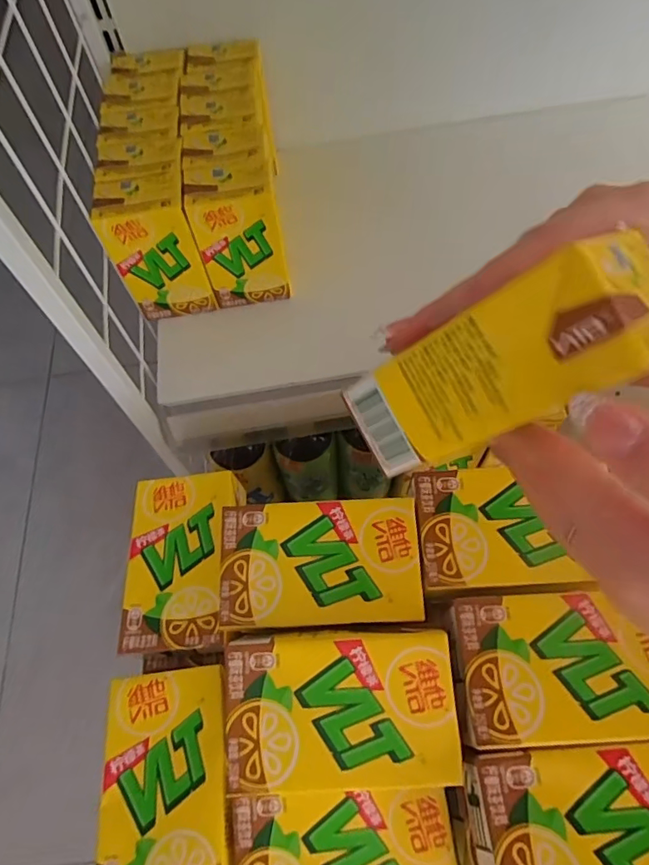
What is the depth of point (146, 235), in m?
0.383
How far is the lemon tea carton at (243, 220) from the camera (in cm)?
40.7
